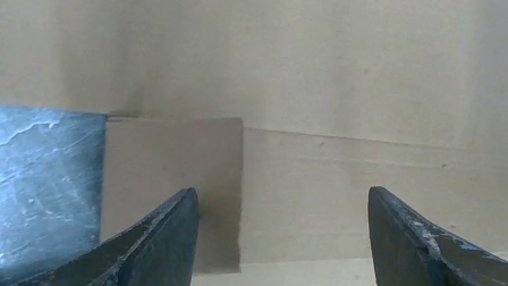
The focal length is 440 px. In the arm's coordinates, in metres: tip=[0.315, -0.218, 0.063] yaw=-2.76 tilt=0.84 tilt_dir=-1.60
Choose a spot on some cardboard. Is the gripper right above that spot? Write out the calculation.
Cardboard: at (155, 158)
Spot straight below the gripper: (233, 172)
Gap right in the image ~ -0.035 m
Gap up in the image ~ 0.011 m
Image right, in the arm's axes = (cos(yaw), sin(yaw)) = (cos(-2.76), sin(-2.76)) = (-0.928, -0.372)
Image up, in the arm's axes = (-sin(yaw), cos(yaw)) = (0.372, -0.928)
Move = gap right * image right + gap up * image up = -0.035 * (-0.928, -0.372) + 0.011 * (0.372, -0.928) = (0.037, 0.003) m
Target = tip + move = (0.315, -0.218) + (0.037, 0.003) = (0.352, -0.215) m
Length of the move = sqrt(0.037**2 + 0.003**2) = 0.037 m
Lined up (within 0.02 m)? 0.037 >= 0.02, so no
